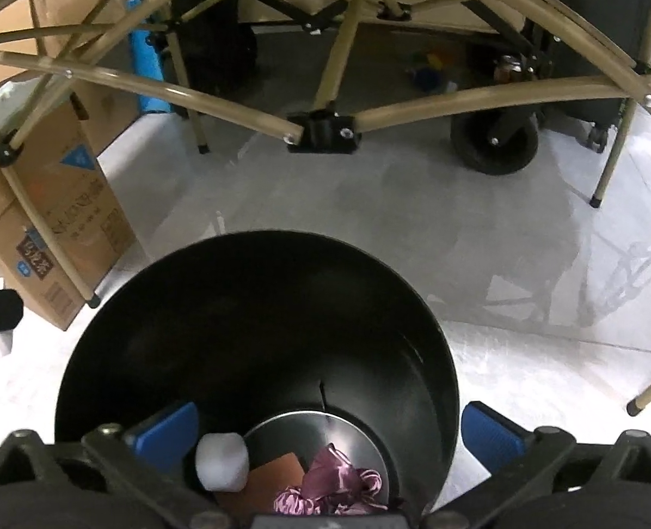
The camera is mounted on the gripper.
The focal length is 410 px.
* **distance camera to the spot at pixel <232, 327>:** 0.304 m
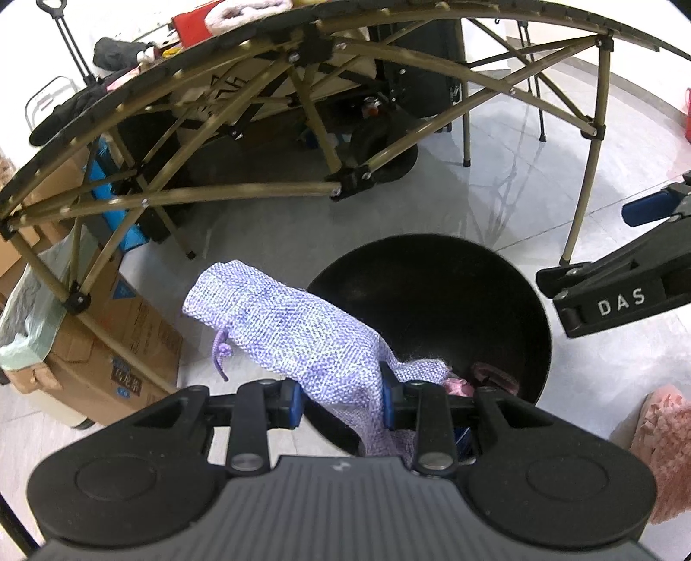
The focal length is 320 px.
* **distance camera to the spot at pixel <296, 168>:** 0.994 m
